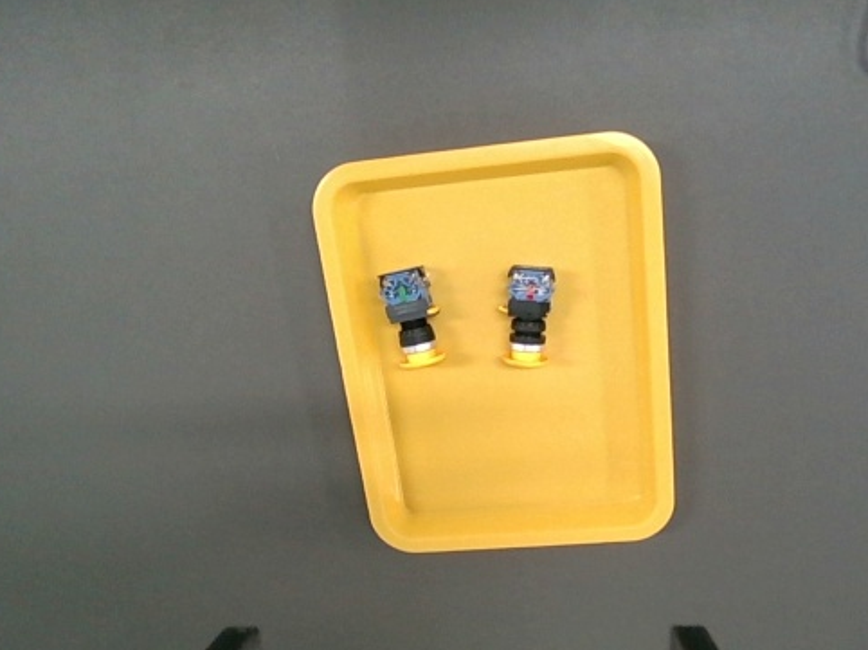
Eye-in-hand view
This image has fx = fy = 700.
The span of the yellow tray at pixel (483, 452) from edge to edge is 264 millimeters.
